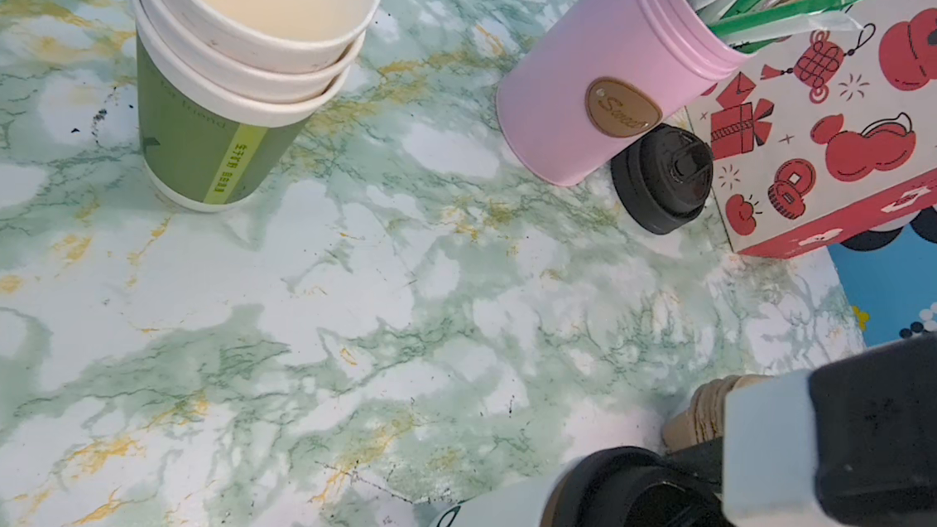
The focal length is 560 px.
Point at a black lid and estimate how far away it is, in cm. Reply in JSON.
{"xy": [662, 173], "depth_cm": 47.5}
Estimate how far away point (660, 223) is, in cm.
49.5
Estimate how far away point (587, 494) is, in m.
0.217
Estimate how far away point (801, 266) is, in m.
0.641
